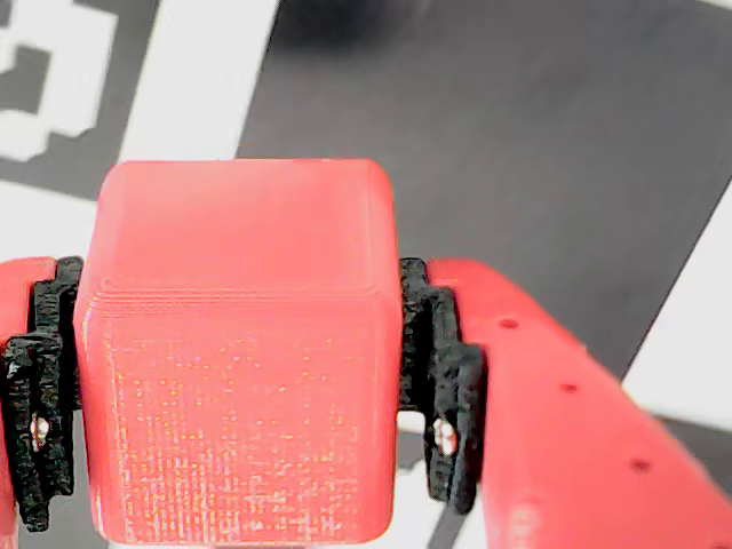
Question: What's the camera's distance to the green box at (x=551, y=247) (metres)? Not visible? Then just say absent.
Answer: absent

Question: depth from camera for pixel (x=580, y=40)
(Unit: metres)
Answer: About 0.103 metres.

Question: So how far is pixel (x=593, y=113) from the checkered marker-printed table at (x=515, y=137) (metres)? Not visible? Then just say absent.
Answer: Around 0.012 metres, point to point.

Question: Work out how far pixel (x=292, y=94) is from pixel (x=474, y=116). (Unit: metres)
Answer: Somewhere around 0.026 metres.

